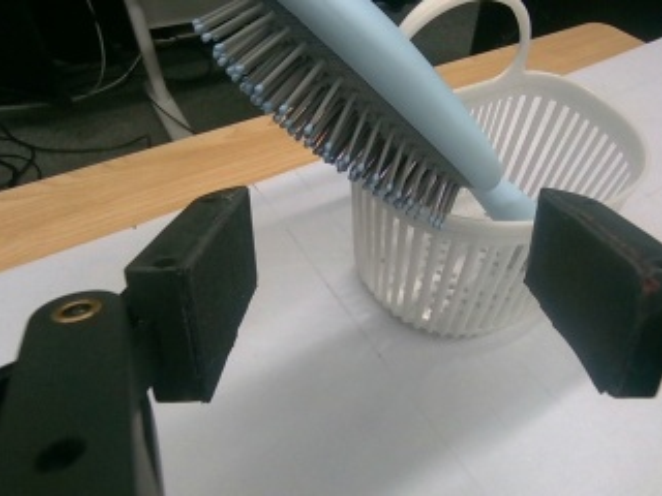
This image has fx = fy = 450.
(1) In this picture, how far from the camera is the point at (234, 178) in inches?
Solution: 13.7 in
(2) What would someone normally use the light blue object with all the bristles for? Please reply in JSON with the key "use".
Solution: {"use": "brushing and detangling hair"}
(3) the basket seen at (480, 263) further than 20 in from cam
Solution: No
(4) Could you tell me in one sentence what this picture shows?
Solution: A light blue hairbrush rests handle-down in a white slotted plastic basket on a white surface, with two black gripper fingers in the foreground.
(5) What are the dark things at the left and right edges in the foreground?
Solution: Black gripper fingers
